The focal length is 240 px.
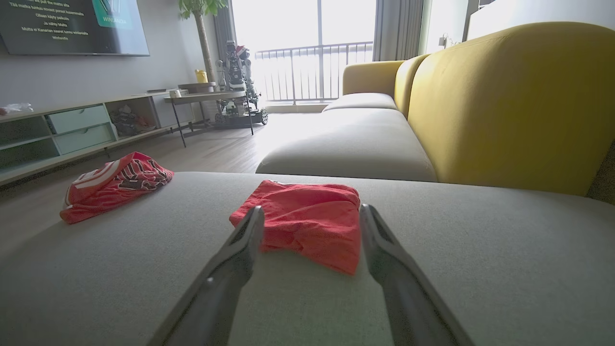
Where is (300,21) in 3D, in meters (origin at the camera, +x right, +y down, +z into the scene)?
(-0.109, -1.954, 3.086)

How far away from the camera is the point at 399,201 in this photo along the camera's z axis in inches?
15.96

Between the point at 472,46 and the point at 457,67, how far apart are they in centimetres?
5.9

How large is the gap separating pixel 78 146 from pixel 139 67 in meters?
1.063

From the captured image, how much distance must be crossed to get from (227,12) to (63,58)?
1.970 meters

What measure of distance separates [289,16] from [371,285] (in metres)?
3.563

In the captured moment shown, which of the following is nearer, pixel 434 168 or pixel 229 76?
pixel 434 168

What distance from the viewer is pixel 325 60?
3216 millimetres

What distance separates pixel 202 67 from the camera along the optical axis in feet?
10.064

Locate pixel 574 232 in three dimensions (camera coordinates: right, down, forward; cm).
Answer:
(35.8, 8.3, 30.4)

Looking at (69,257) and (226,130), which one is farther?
(226,130)

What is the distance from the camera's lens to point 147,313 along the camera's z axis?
244mm

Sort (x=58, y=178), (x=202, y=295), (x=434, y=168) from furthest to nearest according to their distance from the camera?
(x=58, y=178), (x=434, y=168), (x=202, y=295)

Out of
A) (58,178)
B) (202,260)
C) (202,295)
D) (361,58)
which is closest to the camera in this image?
(202,295)

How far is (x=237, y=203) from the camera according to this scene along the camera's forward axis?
16.65 inches

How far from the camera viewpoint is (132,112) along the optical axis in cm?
220.1

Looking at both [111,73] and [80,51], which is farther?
[111,73]

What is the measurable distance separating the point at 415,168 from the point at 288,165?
375mm

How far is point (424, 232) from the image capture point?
0.325 meters

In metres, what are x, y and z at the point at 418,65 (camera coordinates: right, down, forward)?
(0.665, -0.642, 1.440)

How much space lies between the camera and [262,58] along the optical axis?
3375 millimetres

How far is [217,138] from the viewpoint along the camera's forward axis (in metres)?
2.377

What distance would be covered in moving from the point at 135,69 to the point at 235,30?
4.954 feet
